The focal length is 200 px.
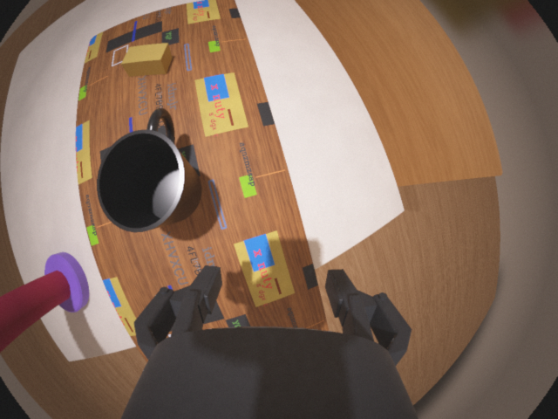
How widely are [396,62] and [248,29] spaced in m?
0.34

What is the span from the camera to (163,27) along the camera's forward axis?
200 millimetres

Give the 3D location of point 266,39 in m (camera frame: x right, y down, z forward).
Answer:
(-0.021, -0.277, 0.248)

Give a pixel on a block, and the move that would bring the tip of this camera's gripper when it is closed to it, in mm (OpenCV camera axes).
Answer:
(147, 59), offset (-166, -235, 53)

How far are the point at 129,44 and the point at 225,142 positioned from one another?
26.7cm

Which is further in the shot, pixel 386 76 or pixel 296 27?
pixel 386 76

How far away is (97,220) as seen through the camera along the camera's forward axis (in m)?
0.19

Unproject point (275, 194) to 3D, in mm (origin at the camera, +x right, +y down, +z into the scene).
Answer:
(-4, -19, 251)

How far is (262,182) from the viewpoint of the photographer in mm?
247

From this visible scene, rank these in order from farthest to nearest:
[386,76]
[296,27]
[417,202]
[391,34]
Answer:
[417,202] → [386,76] → [391,34] → [296,27]

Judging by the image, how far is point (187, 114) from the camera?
221 mm

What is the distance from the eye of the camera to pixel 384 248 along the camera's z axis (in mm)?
1366

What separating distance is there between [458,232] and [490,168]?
7.440 feet

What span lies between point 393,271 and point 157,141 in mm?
1720

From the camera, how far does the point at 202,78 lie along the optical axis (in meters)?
0.22

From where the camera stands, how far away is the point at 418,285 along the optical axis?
59.44 inches

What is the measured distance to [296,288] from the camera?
259 mm

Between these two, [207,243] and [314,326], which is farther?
[314,326]

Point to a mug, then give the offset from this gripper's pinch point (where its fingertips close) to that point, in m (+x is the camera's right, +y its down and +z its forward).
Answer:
(147,179), offset (-0.155, -0.078, 0.089)
